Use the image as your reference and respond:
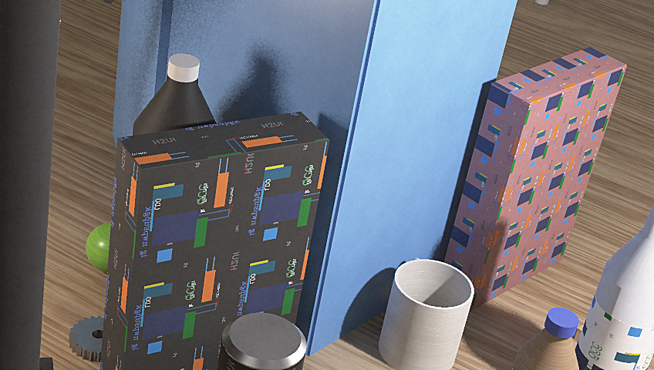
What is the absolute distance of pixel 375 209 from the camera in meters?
1.22

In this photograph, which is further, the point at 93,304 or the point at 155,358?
the point at 93,304

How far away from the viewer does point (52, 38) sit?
67.3 centimetres

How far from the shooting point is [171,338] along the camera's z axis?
1128mm

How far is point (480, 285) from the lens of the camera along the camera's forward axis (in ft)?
4.49

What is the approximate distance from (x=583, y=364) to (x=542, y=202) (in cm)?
23.7

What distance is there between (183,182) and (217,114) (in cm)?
22.4

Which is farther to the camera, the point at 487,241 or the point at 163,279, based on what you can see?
the point at 487,241

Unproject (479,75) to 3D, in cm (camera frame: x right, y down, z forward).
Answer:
(16.6, -11.9, 125.7)

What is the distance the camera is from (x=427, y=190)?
4.242 feet

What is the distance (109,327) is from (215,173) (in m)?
0.21

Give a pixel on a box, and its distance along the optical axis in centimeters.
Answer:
[207,236], 107.8 centimeters

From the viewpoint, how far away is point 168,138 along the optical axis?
1046 mm

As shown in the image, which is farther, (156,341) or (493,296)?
(493,296)

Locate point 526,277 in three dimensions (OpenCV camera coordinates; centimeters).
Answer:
(25.1, 11.7, 145.4)

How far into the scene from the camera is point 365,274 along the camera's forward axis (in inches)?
50.24

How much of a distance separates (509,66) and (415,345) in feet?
2.82

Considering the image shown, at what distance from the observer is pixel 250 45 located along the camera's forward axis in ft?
3.84
